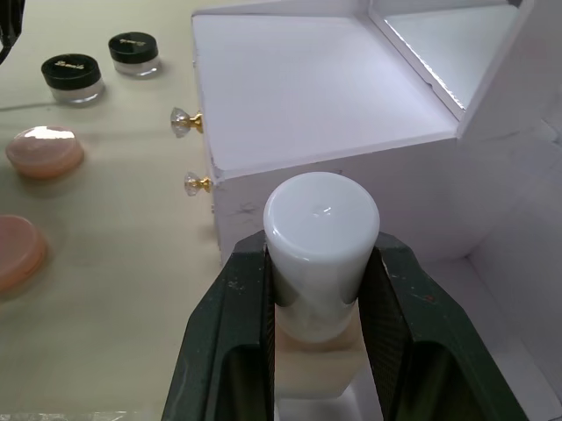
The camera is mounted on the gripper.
<question>Can I get the width of the small bottle at 133,50?</question>
<answer>~0.049 m</answer>
<question>Range to the small bottle at 133,50?</question>
<answer>~0.377 m</answer>
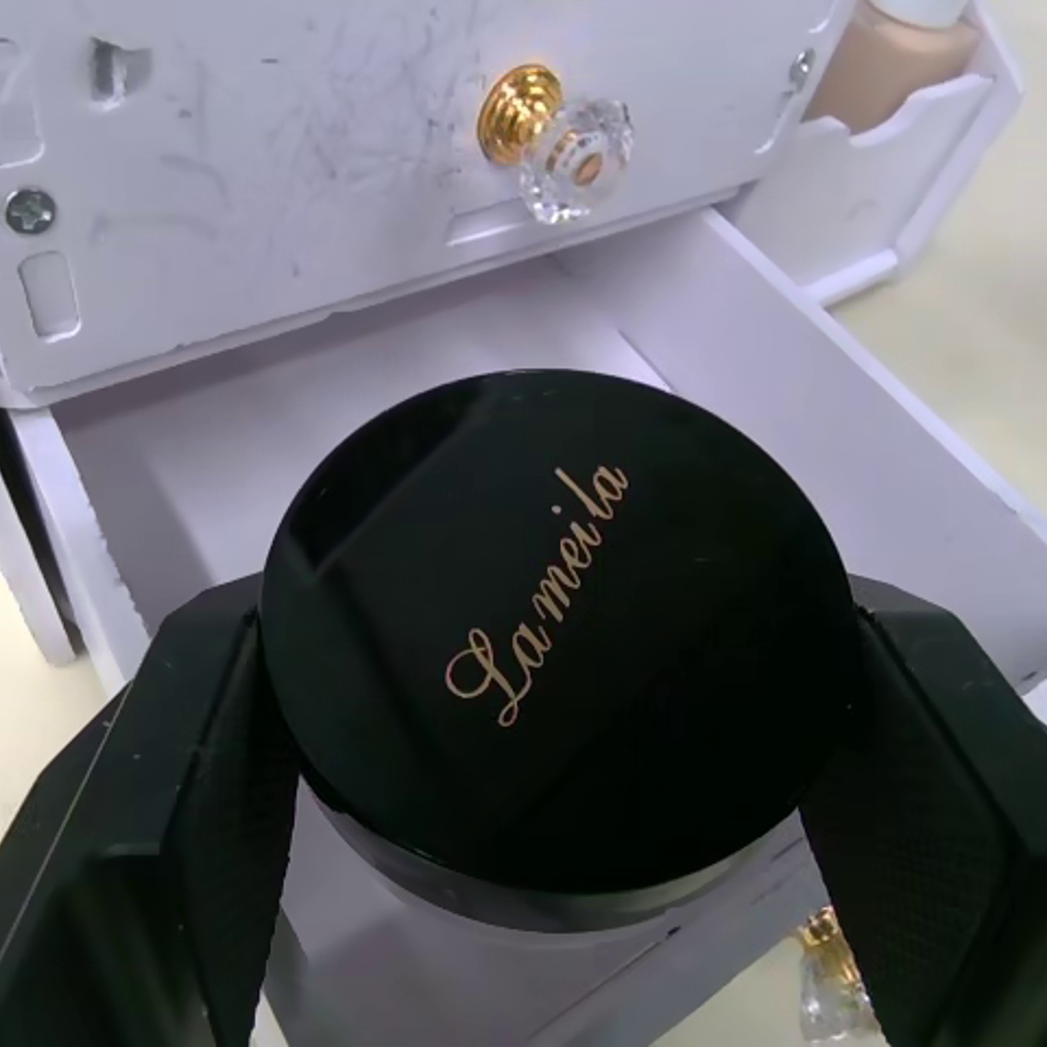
<question>Can I get the width of the round black compact?</question>
<answer>~0.051 m</answer>
<question>Range to the round black compact?</question>
<answer>~0.074 m</answer>
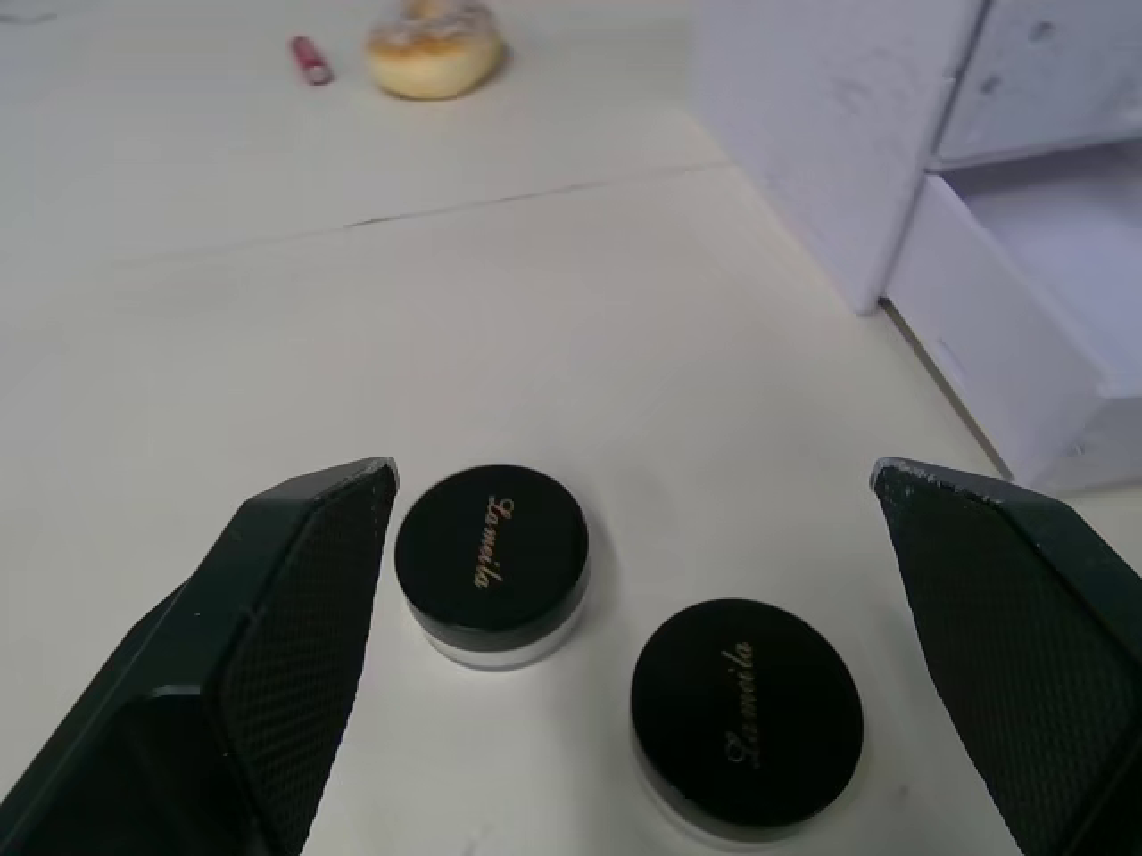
<question>Range to the round black compact at 493,575?</question>
<answer>~0.190 m</answer>
